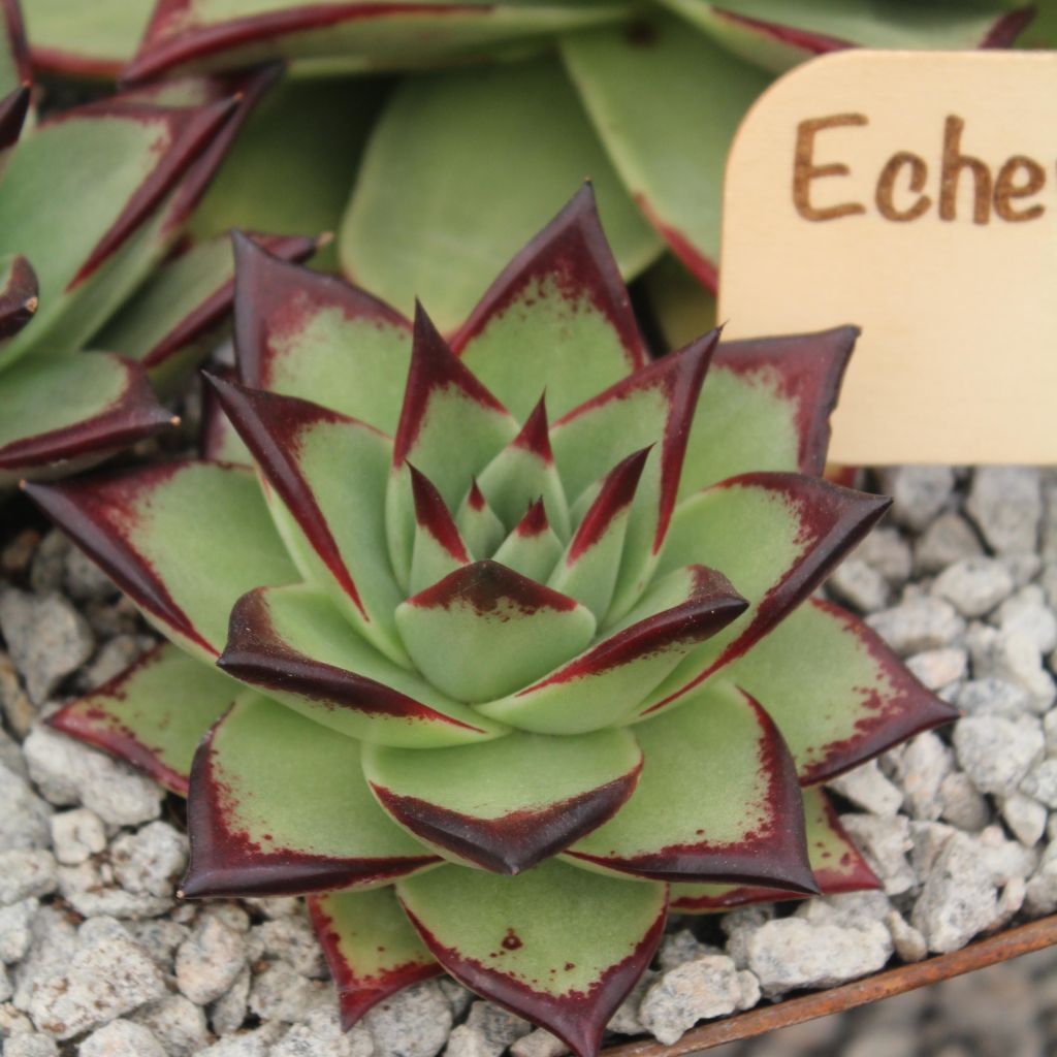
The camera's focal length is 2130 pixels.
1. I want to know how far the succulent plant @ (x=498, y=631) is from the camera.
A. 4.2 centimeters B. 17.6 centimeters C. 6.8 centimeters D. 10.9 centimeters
B
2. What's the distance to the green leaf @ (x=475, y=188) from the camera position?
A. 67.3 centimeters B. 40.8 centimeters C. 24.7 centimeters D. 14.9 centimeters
C
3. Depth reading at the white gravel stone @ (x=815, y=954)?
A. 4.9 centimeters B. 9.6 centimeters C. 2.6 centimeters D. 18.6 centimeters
D
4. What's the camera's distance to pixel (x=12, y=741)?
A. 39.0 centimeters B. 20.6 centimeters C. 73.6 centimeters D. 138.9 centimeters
B
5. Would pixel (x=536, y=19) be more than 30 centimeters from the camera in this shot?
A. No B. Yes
A
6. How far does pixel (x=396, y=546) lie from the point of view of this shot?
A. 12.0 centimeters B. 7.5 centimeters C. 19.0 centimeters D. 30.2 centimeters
C
